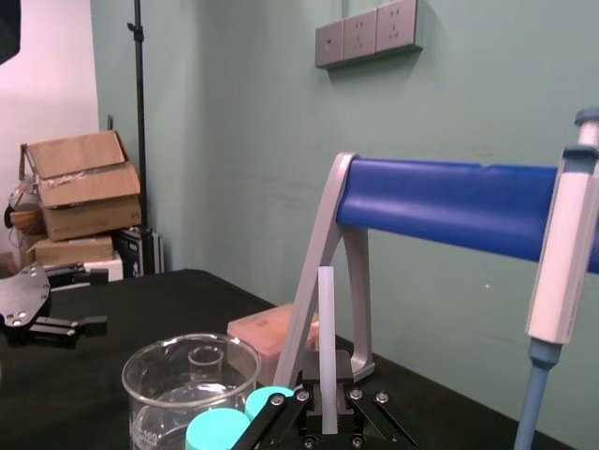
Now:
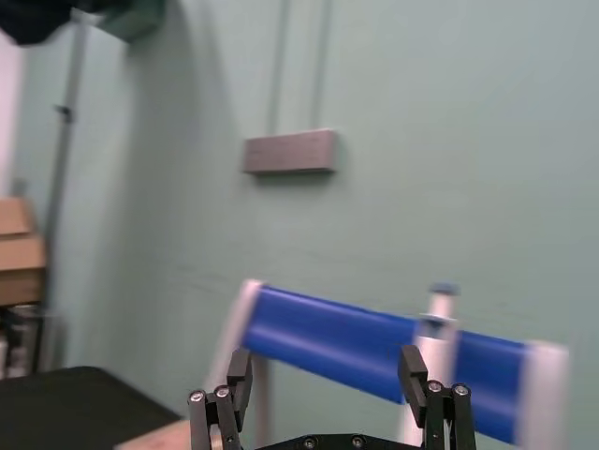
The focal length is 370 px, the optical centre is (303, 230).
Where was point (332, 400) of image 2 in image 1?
[425, 295]
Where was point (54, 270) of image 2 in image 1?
[150, 195]
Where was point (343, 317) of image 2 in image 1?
[450, 175]
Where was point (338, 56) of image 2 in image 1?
out of view
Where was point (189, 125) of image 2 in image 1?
[254, 26]
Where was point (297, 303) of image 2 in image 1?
[394, 168]
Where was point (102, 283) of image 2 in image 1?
[192, 202]
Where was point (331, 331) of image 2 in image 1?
[437, 192]
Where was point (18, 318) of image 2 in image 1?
[129, 238]
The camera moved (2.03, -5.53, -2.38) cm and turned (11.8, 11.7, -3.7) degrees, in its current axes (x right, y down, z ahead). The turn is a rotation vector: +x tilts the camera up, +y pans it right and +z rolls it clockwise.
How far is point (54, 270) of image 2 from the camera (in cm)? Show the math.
Same point in image 1: (150, 195)
Lens distortion: small
Corrected for the turn = (150, 195) rotated by (-11.8, -11.7, 3.7) degrees = (52, 258)
Parallax in y = 258 - 270 = -12 px
Pixels from centre = 258 - 230 = 28 px
Depth = (focal length * move down - pixels from centre * move ahead) / parallax = (370 * (-5.53) - 28 * (-2.38)) / (-12) = (-2046.1 - (-66.64)) / (-12) = -1979.46 / (-12) = 165.0 cm
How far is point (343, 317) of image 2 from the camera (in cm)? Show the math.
Same point in image 1: (450, 175)
Lens distortion: small
Corrected for the turn = (450, 175) rotated by (-11.8, -11.7, 3.7) degrees = (368, 259)
Parallax in y = 259 - 317 = -58 px
Pixels from centre = 259 - 230 = 29 px
Depth = (focal length * move down - pixels from centre * move ahead) / parallax = (370 * (-5.53) - 29 * (-2.38)) / (-58) = (-2046.1 - (-69.02)) / (-58) = -1977.08 / (-58) = 34.1 cm
